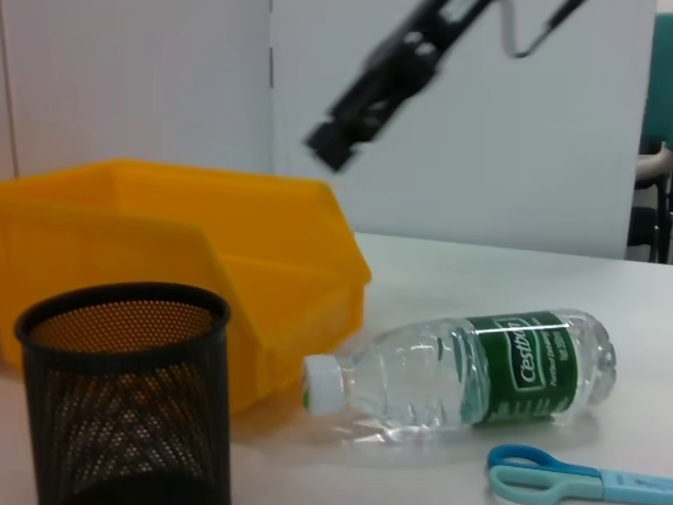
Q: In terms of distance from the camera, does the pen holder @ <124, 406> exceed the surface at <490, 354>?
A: No.
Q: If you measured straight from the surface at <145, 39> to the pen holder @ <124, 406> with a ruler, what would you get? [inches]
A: Close to 16.2 inches.
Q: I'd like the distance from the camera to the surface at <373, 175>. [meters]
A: I'd estimate 0.838 meters.
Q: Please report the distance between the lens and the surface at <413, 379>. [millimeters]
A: Roughly 390 millimeters.
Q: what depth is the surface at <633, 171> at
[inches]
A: Maybe 29.8 inches.
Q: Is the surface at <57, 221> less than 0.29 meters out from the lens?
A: No.
